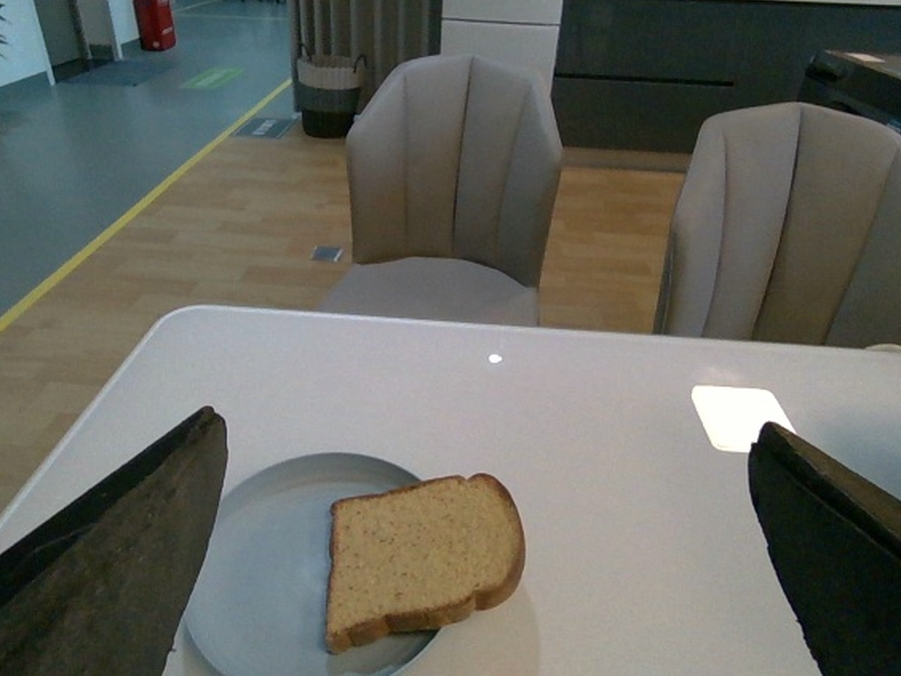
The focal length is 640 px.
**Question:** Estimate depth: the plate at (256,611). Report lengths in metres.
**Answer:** 0.457 metres.

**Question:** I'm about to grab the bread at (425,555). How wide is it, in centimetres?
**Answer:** 14.4 centimetres.

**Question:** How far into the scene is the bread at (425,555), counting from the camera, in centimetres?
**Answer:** 45.9 centimetres.

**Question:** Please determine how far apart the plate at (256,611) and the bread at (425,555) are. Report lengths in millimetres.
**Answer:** 129 millimetres.

